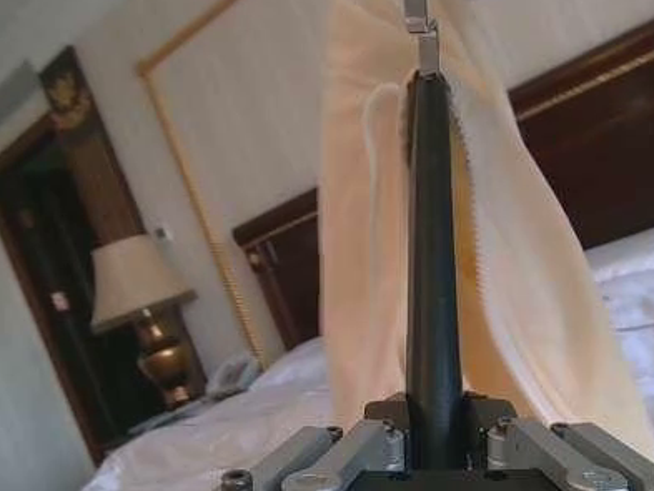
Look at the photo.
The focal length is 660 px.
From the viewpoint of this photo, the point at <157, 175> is 296.8 centimetres away.
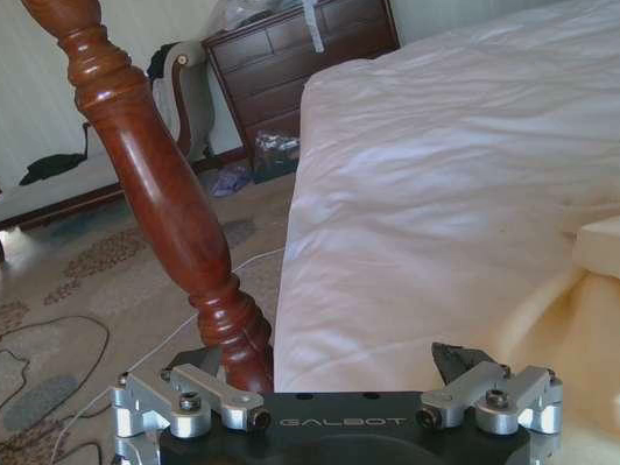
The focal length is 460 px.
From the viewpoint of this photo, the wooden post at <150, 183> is 55.6 centimetres away.
